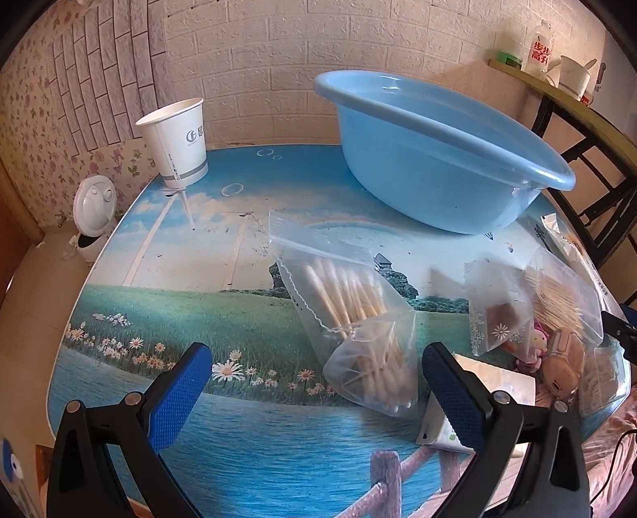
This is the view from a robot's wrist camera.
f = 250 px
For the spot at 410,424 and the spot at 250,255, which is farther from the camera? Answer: The spot at 250,255
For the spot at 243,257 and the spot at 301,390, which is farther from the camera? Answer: The spot at 243,257
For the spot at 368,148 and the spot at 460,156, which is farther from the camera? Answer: The spot at 368,148
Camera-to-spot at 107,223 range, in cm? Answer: 68.9 cm
